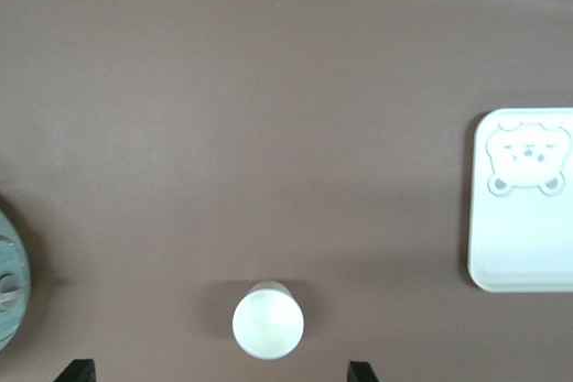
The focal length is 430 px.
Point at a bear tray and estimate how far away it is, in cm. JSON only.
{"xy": [538, 202], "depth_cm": 51.9}
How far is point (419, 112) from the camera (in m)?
0.514
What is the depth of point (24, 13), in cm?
51.2
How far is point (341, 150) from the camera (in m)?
0.521
